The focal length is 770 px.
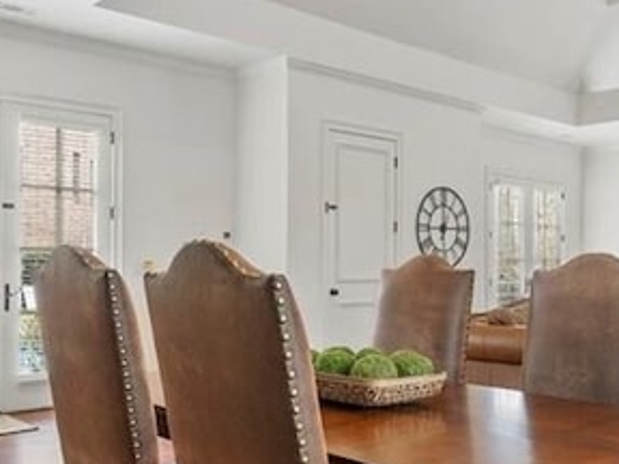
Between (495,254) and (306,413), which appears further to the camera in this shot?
(495,254)

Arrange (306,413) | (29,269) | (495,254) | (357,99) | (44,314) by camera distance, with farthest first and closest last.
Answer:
1. (495,254)
2. (357,99)
3. (29,269)
4. (44,314)
5. (306,413)

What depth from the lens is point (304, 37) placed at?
251 inches

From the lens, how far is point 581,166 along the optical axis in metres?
10.6

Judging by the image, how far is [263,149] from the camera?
6597 mm

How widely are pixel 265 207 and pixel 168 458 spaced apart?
2687 mm

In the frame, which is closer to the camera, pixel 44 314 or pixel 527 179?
pixel 44 314

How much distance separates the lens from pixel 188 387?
1527mm

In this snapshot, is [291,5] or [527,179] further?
[527,179]

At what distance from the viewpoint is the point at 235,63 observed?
21.6 feet

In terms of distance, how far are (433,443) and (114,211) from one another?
4862 millimetres

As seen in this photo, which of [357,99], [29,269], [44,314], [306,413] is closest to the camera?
[306,413]

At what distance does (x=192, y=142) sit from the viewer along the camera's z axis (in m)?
6.59

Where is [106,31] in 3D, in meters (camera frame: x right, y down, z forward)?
(-1.47, -1.43, 5.80)

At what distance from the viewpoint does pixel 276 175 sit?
6411 millimetres

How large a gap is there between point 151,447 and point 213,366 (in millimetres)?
608

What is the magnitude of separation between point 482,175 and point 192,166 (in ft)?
11.7

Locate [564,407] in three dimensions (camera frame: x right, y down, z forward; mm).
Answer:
(728, 501, 2124)

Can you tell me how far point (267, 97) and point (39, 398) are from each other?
303 centimetres

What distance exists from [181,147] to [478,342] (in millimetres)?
3264

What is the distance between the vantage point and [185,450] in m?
1.58

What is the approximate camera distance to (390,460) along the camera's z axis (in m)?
1.52

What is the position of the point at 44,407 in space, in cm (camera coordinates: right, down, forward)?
(-202, 134, 577)
